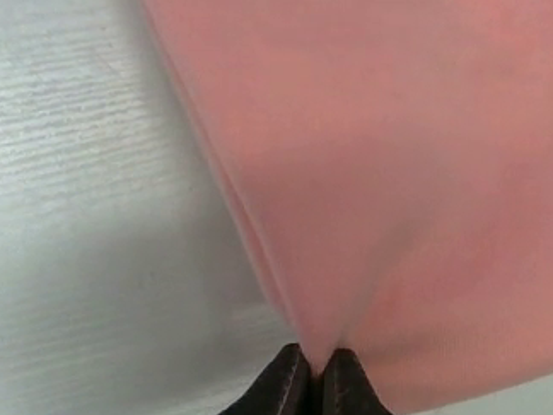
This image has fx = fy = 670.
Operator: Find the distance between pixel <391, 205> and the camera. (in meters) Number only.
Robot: 0.215
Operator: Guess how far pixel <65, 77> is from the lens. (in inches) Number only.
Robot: 8.2
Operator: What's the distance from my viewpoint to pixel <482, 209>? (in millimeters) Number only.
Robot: 223
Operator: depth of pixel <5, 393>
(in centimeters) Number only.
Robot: 20.4
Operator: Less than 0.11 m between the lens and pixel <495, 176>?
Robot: nope
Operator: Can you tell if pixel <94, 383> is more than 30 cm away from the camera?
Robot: nope
